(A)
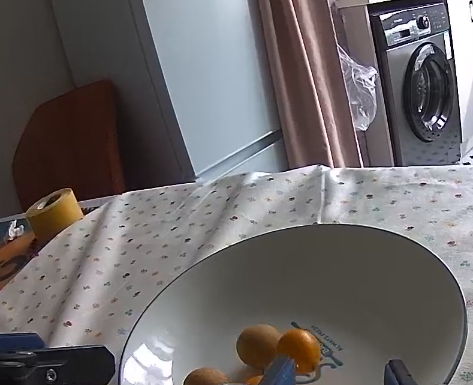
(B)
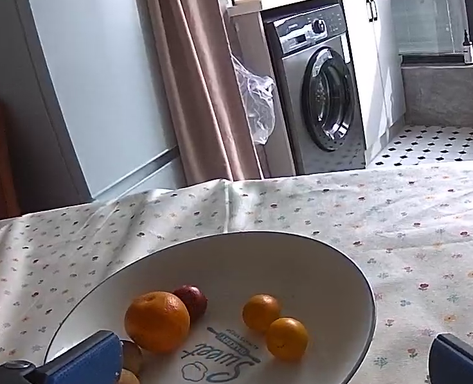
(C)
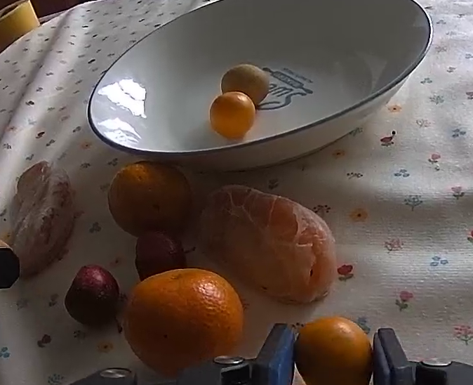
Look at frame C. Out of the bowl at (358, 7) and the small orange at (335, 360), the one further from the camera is the bowl.
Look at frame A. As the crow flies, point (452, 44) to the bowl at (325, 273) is 2.0 m.
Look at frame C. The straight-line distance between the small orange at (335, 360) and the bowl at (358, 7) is 0.3 m.
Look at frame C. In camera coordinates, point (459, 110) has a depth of 0.3 m.
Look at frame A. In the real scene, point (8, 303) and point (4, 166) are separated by 1.0 m, point to point.
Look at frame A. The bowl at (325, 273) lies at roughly 0.3 m from the camera.
